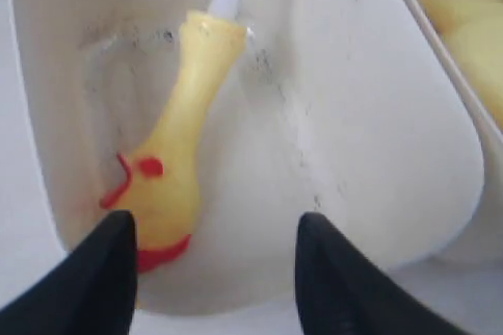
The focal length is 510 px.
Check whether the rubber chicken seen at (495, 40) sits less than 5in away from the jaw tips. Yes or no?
No
